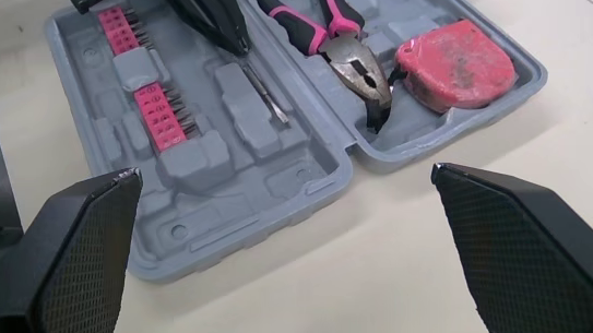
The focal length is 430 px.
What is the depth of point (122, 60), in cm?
26.2
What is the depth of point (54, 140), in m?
0.26
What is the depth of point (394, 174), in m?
0.23
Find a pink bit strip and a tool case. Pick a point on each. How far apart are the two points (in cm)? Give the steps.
Pink bit strip: pixel (164, 128), depth ~ 23.5 cm
Tool case: pixel (241, 181), depth ~ 22.5 cm
Offset in the image plane ~ 5.1 cm
Depth offset = 23.5 - 22.5 = 1.0 cm
Total distance = sqrt(offset in the image plane**2 + depth offset**2) = sqrt(5.1**2 + 1.0**2) = 5.2 cm
